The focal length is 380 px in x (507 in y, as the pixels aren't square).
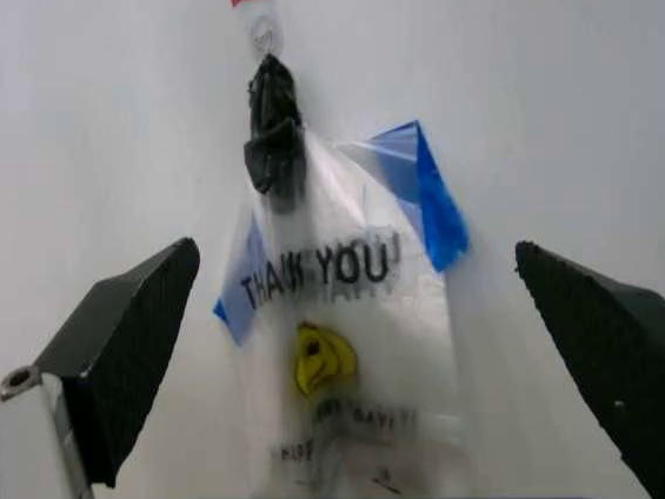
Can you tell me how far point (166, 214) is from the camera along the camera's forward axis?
498mm

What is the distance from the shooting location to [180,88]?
459mm

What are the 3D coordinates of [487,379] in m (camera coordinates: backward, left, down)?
(-0.443, -0.176, 0.111)

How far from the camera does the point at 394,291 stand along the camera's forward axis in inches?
15.64

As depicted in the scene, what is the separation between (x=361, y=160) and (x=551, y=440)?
12.52 inches

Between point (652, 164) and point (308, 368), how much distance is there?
0.373 m

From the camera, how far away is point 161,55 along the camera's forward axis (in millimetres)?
456

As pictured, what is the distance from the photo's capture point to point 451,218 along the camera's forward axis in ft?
1.322

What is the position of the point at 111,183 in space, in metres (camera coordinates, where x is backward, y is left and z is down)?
(-0.509, 0.303, -0.068)

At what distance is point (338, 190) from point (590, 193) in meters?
0.249

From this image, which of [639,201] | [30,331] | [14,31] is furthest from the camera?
[30,331]

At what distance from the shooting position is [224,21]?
431 millimetres

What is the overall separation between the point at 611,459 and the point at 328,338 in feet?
1.062

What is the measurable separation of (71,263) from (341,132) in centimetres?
43.5

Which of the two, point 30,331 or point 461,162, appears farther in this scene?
point 30,331

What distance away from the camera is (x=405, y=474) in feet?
1.444

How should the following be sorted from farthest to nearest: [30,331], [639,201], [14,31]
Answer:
1. [30,331]
2. [14,31]
3. [639,201]

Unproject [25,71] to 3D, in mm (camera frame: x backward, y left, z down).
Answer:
(-503, 423, -184)

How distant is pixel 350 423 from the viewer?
0.456 m

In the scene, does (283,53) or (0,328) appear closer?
(283,53)

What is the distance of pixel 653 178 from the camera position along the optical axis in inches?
14.66

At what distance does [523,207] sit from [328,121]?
0.706 ft

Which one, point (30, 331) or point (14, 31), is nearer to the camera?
point (14, 31)
